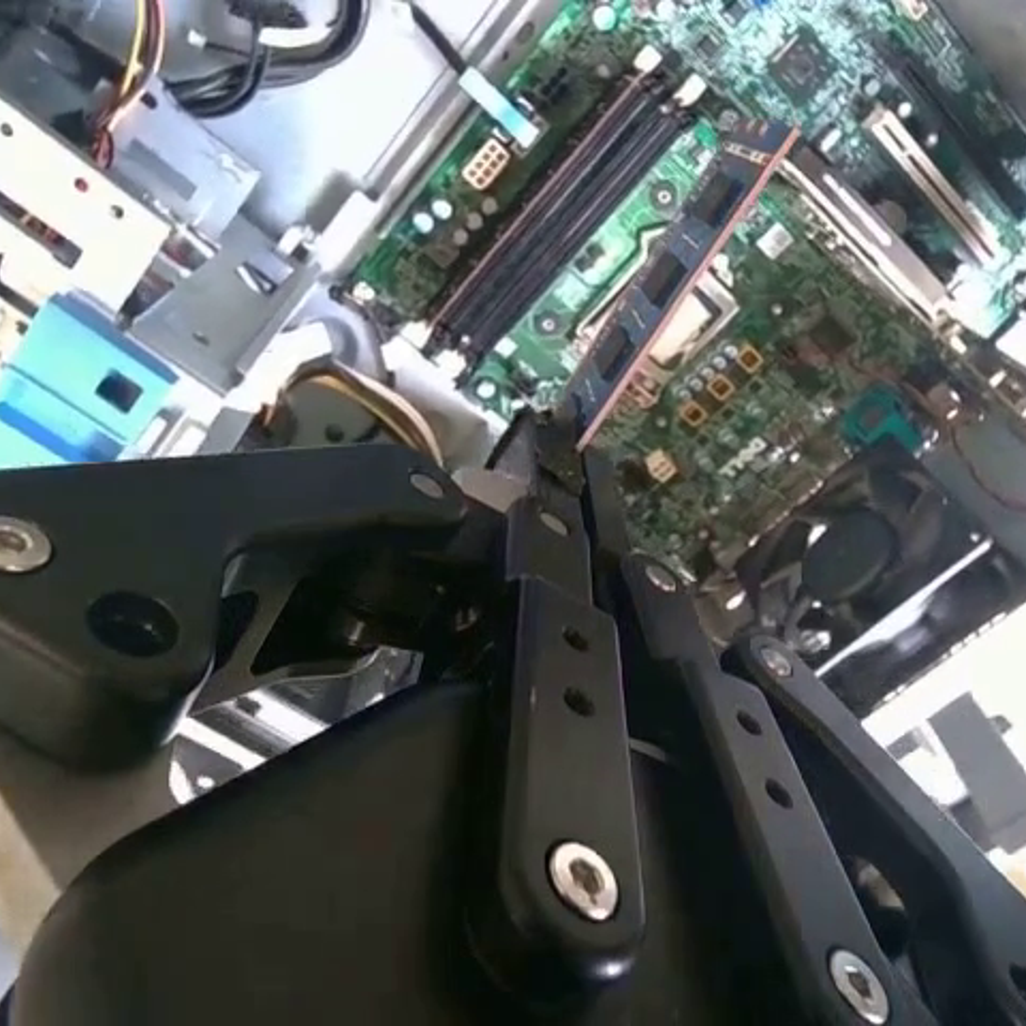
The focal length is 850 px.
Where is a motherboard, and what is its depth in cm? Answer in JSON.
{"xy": [935, 208], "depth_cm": 36.2}
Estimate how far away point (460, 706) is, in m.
0.08
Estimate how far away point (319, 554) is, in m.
0.10
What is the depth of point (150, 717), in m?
0.07
